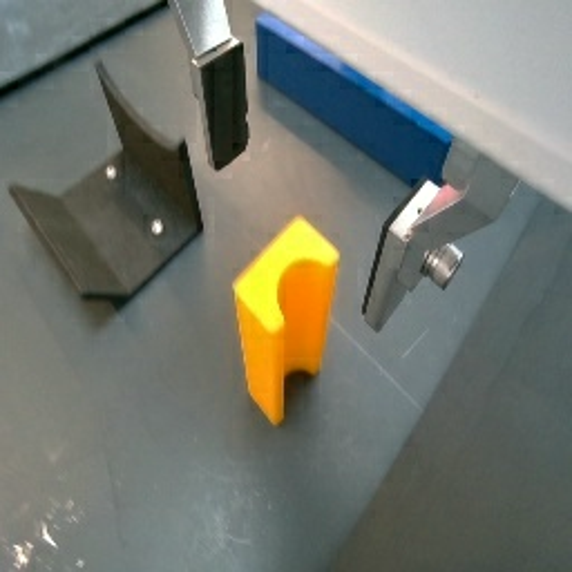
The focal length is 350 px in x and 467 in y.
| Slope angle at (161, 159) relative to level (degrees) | 89 |
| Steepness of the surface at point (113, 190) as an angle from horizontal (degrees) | 1 |
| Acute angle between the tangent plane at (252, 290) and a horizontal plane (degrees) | 1 |
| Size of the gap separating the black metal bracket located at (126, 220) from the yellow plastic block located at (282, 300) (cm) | 11 |
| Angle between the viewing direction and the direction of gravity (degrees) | 34 |
